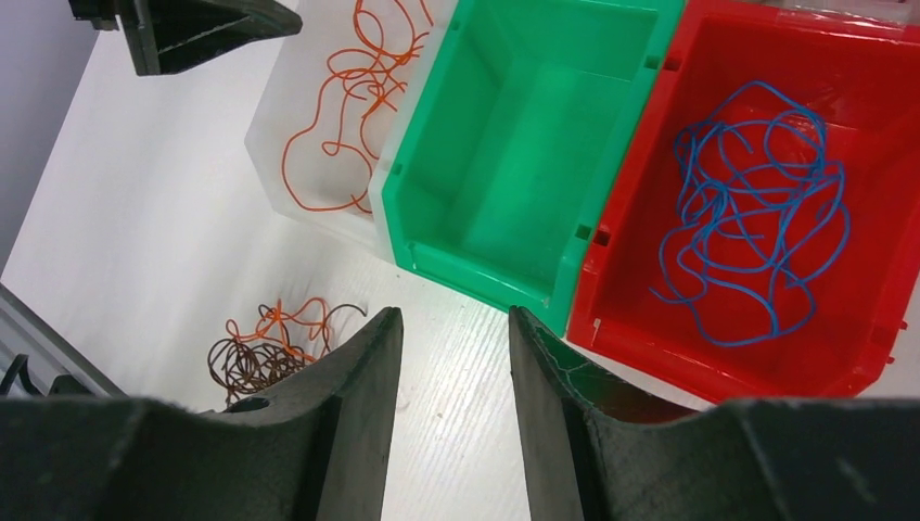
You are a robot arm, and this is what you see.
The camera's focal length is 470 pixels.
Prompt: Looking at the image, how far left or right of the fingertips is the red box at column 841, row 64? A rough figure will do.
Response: 17 cm to the right

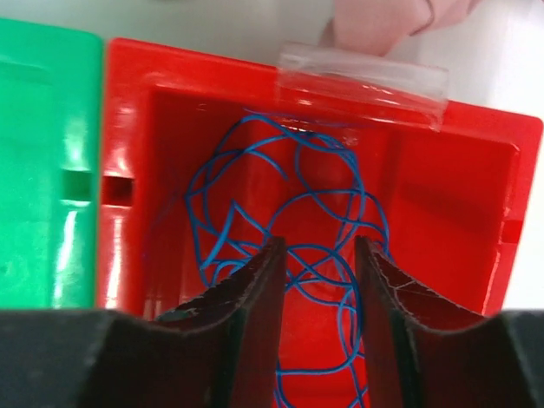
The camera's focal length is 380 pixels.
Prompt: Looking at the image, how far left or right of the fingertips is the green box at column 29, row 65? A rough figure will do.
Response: 6 cm to the left

